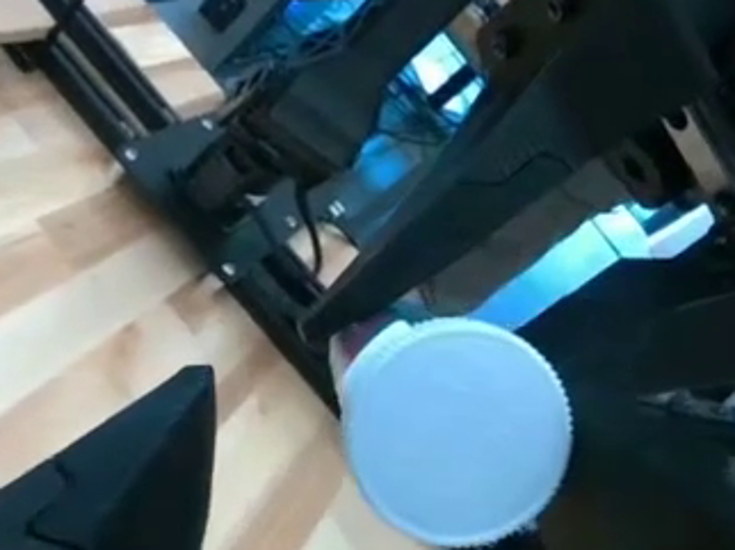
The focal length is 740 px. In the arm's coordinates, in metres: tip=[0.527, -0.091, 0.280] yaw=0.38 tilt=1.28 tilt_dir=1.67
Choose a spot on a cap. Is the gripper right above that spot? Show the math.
Cap: pixel (457, 409)
Going straight down, the gripper lands: below the image
Gap right in the image ≈ -0.008 m
Gap up in the image ≈ -0.018 m (measured in the arm's xy plane; from this camera angle, the point appears above the landing spot)
Image right, in the arm's axes = (cos(yaw), sin(yaw)) = (cos(0.38), sin(0.38)) = (0.929, 0.371)
Image up, in the arm's axes = (-sin(yaw), cos(yaw)) = (-0.371, 0.929)
Move = gap right * image right + gap up * image up = -0.008 * (0.929, 0.371) + (-0.018) * (-0.371, 0.929) = (-0.001, -0.020) m
New position = tip + move = (0.527, -0.091) + (-0.001, -0.020) = (0.526, -0.111) m
Length of the move = sqrt((-0.001)^2 + (-0.020)^2) = 0.02002 m
Lined up (within 0.02 m)? 0.02002 >= 0.02, so no
